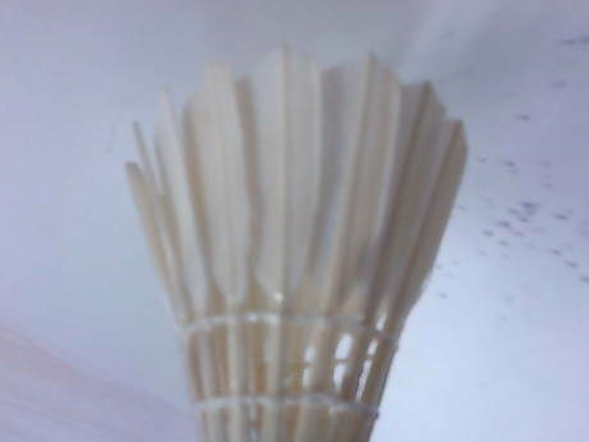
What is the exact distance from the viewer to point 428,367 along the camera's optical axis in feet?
0.588

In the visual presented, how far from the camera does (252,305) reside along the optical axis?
0.084 m

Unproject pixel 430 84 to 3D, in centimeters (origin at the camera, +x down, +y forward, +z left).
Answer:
(-3.6, 15.1, -3.6)

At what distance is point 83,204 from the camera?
0.172m

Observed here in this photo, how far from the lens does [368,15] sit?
5.90 inches

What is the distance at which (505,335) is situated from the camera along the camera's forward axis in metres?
0.174

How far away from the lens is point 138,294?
0.180 meters

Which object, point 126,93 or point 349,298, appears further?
point 126,93

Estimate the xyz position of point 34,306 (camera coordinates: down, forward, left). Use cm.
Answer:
(2.6, 18.4, 7.9)

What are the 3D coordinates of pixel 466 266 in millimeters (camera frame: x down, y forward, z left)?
(14, 168, -51)

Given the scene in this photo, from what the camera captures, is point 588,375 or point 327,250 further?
point 588,375

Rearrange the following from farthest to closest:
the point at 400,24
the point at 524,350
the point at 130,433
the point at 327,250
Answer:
the point at 130,433, the point at 524,350, the point at 400,24, the point at 327,250

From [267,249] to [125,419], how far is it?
0.213m

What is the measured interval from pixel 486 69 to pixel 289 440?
112 millimetres

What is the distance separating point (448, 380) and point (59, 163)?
0.133 m

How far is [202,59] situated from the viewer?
15.6 cm

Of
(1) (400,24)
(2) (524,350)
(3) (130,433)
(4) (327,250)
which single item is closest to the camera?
(4) (327,250)

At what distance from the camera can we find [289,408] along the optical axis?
0.264 feet

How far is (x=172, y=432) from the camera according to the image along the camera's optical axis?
0.873 feet

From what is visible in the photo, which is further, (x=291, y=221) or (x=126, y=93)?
(x=126, y=93)

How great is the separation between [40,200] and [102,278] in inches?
1.10

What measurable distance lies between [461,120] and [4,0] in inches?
4.79

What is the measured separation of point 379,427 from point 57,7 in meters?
0.154
